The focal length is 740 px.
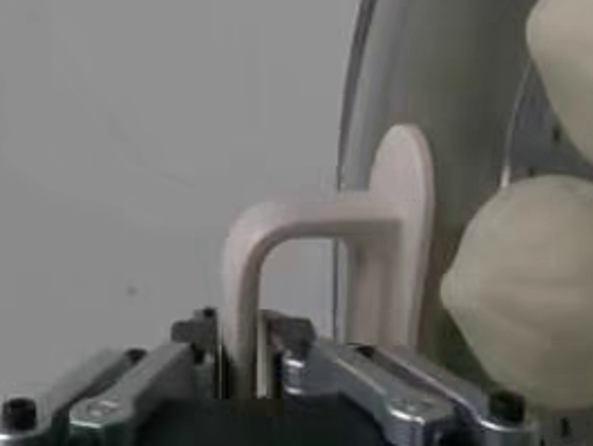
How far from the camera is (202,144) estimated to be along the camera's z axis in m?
0.511

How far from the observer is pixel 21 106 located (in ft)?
1.591

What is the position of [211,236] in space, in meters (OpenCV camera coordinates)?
(-0.062, 0.009, 0.526)

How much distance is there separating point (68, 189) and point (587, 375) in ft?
1.196

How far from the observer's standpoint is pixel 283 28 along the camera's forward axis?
1.648 ft

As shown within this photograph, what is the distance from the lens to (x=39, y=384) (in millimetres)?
529

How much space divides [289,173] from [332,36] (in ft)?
0.327

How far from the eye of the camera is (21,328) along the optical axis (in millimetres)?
518

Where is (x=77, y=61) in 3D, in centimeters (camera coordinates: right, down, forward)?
(-15.1, -11.0, 48.4)

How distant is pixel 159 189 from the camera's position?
0.513m

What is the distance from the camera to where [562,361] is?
246mm

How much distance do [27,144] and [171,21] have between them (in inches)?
5.17

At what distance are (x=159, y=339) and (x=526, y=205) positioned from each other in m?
0.345

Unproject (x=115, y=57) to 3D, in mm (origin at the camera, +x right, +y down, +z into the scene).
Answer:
(-125, -114, 488)

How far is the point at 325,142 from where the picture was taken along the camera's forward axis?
525 mm

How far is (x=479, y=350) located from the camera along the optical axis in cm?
27.2

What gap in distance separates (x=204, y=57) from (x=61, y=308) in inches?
8.11
